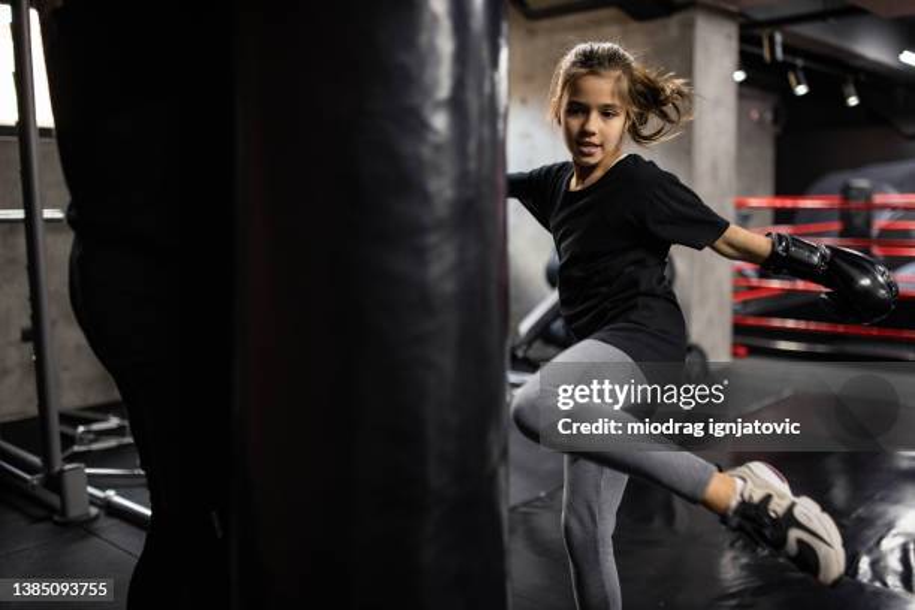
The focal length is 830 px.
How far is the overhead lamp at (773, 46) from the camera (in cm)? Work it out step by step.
Edges: (770, 30), (771, 62)
Actual size ≈ 21.9 cm
Size in pixels = sqrt((771 - 770)^2 + (62 - 30)^2) = 32 px
Distance = focal length * actual size / size in pixels = 830 * 21.9 / 32 = 568.0 cm
